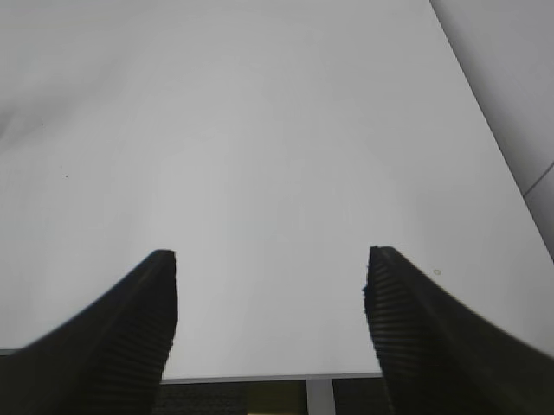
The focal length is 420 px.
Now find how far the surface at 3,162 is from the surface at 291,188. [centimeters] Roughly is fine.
roughly 28 cm

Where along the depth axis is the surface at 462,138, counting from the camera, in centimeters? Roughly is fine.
Estimated at 48 cm.

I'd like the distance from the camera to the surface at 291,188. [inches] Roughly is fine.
I'd say 17 in.

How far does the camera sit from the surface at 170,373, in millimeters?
Close to 317 mm.

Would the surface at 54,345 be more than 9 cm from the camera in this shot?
No.

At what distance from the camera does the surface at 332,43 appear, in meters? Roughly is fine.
The surface at 332,43 sits about 0.57 m away.

